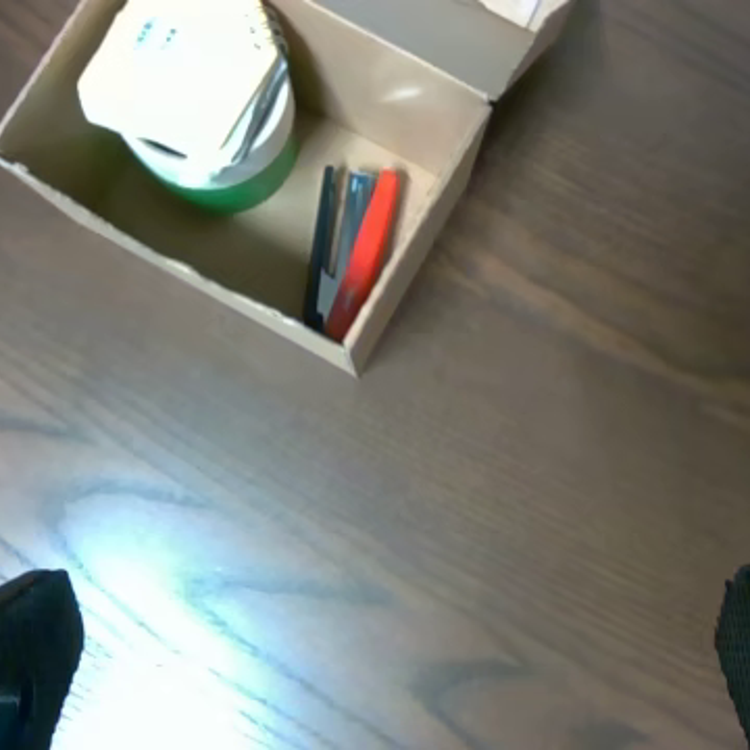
<question>in camera coordinates (x right, y down, z forward), what is the position of the yellow spiral-bound notepad? use cm.</question>
<answer>(-9.6, -14.3, 31.0)</answer>
